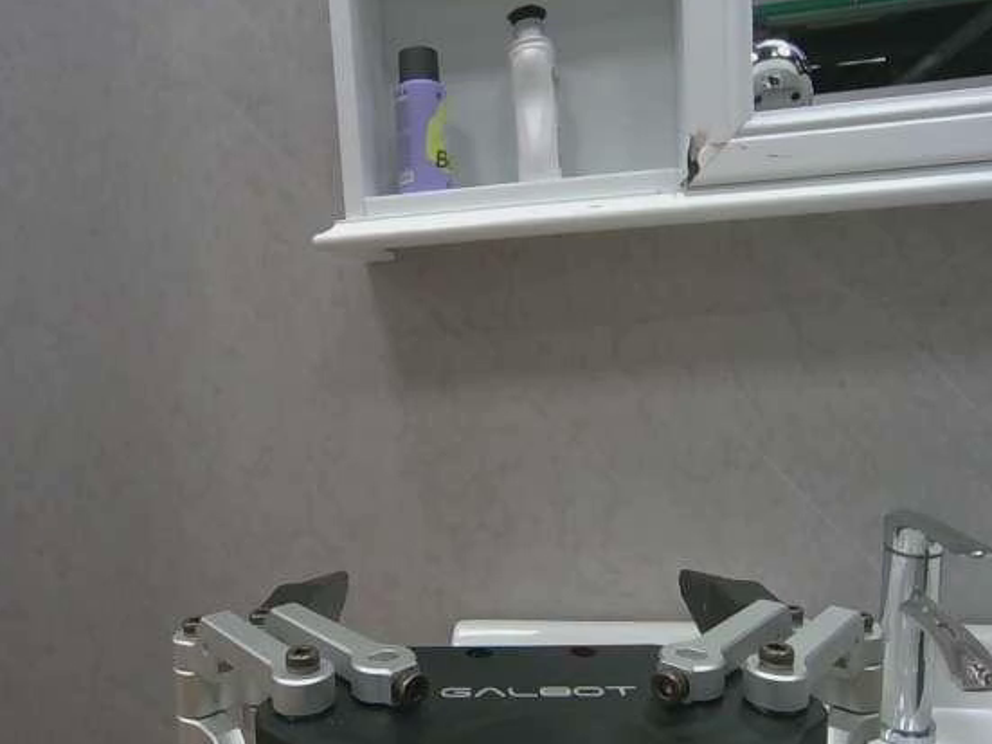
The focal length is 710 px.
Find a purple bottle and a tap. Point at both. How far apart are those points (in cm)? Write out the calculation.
Purple bottle: pixel (422, 98), depth ≈ 58.7 cm
Tap: pixel (917, 627), depth ≈ 55.0 cm
Gap in the image plane ≈ 58.4 cm
Depth gap = 58.7 - 55.0 = 3.7 cm
Total distance = √(gap in the image plane² + depth gap²) = √(58.4² + 3.7²) = 58.5 cm
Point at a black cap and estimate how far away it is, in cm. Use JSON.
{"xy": [416, 60], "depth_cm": 58.6}
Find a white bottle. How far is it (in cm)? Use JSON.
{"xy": [530, 51], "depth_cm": 58.4}
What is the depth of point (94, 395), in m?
0.770
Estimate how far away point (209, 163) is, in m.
0.716
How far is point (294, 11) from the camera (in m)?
0.681
